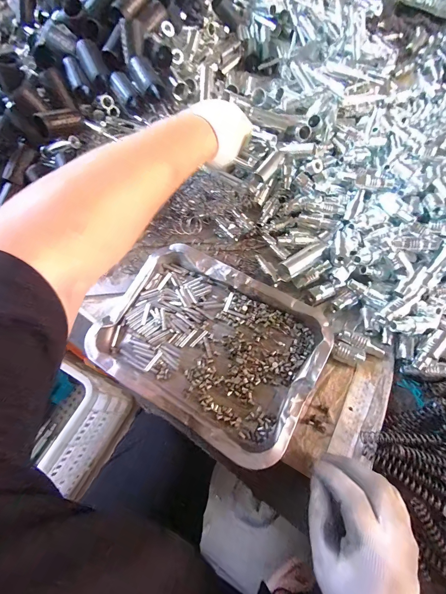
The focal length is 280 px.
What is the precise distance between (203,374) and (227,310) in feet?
0.28

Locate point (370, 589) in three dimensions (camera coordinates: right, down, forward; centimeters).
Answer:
(10.7, 21.2, 20.0)

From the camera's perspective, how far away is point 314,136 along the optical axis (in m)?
0.45

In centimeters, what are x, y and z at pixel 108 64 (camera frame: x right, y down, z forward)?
(-19.0, -38.6, 45.8)

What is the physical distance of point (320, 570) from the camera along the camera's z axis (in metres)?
0.22

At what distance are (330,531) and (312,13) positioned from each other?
923mm

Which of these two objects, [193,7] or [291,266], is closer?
[291,266]

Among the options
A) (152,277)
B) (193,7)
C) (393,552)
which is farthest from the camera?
(193,7)

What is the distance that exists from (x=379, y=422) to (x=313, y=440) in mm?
73

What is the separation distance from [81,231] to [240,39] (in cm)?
70.0

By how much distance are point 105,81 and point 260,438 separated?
56.3 centimetres

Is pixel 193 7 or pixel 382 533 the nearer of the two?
pixel 382 533

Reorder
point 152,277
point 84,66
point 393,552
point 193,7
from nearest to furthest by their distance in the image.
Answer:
point 393,552 → point 152,277 → point 84,66 → point 193,7

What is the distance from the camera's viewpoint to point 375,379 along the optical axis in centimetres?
31.9

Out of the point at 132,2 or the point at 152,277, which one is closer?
the point at 152,277

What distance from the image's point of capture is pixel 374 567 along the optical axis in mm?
199

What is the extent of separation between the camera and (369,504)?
0.723ft

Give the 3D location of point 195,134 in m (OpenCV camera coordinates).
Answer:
(-0.028, -0.162, 0.277)

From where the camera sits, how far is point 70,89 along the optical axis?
0.42 meters

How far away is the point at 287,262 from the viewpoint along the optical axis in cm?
33.5

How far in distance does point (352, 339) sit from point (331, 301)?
5.3cm

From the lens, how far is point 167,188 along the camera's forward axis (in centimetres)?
27.5

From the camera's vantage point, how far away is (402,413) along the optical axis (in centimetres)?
30.1
